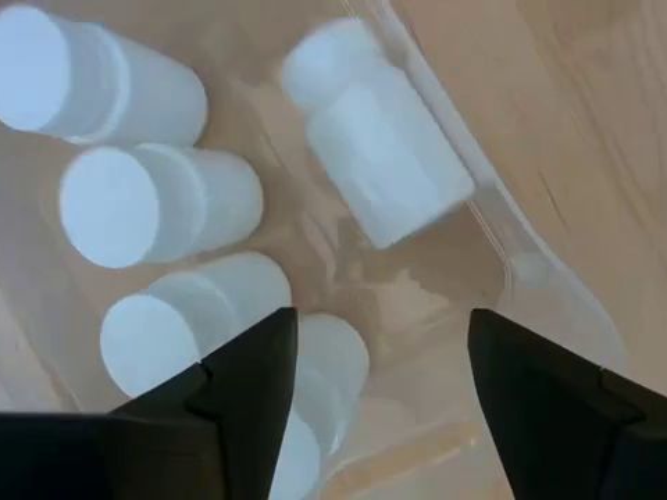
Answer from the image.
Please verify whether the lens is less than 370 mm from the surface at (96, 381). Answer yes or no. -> Yes.
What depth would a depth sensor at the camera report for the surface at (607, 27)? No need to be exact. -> Approximately 165 mm.
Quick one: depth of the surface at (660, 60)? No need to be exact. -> Approximately 163 mm.
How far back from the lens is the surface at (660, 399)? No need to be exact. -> Approximately 63 mm.
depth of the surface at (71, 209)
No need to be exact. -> Approximately 136 mm.
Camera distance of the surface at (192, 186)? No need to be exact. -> Approximately 144 mm.
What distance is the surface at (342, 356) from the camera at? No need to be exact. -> Approximately 169 mm.
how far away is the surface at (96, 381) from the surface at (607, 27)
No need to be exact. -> Approximately 278 mm.
